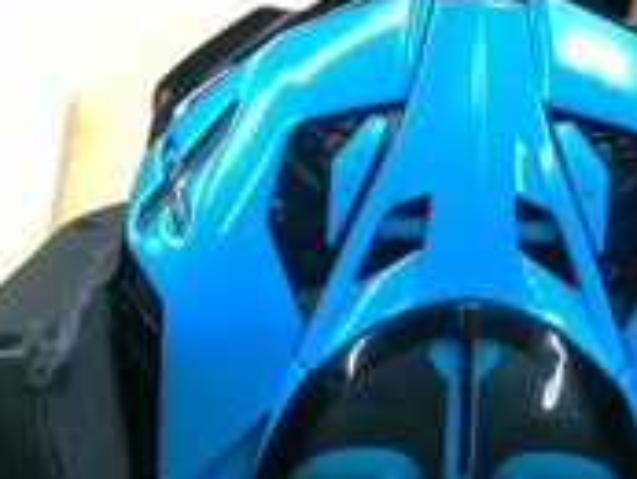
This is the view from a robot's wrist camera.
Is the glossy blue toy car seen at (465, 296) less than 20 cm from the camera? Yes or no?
yes
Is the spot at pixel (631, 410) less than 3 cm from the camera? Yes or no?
no
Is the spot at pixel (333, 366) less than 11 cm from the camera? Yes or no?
yes
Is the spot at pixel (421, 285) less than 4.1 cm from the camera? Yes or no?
no
